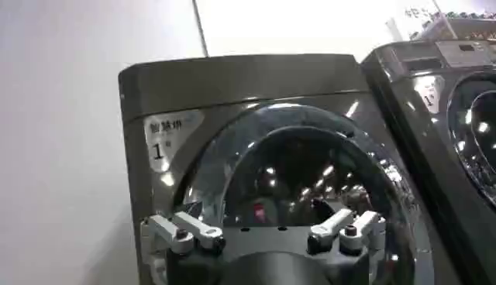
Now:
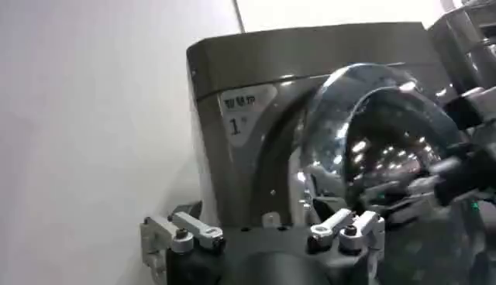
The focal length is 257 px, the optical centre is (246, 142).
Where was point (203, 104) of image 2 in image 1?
[128, 128]
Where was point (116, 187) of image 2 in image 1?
[62, 211]
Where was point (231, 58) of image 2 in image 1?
[161, 83]
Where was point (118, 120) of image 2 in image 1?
[70, 141]
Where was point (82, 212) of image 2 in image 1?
[19, 241]
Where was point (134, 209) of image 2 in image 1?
[81, 236]
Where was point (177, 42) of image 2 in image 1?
hidden
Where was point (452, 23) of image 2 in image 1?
[381, 57]
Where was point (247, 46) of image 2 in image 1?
[178, 73]
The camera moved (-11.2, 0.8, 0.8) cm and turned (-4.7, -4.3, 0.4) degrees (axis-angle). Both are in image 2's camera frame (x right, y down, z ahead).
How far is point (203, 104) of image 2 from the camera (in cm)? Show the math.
In image 1: (128, 128)
Lens distortion: small
Corrected for the turn = (128, 128) rotated by (4.7, 4.3, -0.4) degrees = (150, 108)
Shift in x = 150 - 203 = -53 px
Pixels from centre = 150 - 246 = -96 px
Depth = (focal length · move right - pixels from centre · move ahead) / shift = (257 · (-11.2) - (-96) · 0.8) / (-53) = (-2878.4 - (-76.8)) / (-53) = -2801.6 / (-53) = 52.9 cm
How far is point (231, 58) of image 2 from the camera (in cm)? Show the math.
In image 1: (161, 83)
Lens distortion: small
Corrected for the turn = (161, 83) rotated by (4.7, 4.3, -0.4) degrees = (180, 62)
Shift in x = 180 - 231 = -51 px
Pixels from centre = 180 - 246 = -66 px
Depth = (focal length · move right - pixels from centre · move ahead) / shift = (257 · (-11.2) - (-66) · 0.8) / (-51) = (-2878.4 - (-52.8)) / (-51) = -2825.6 / (-51) = 55.4 cm
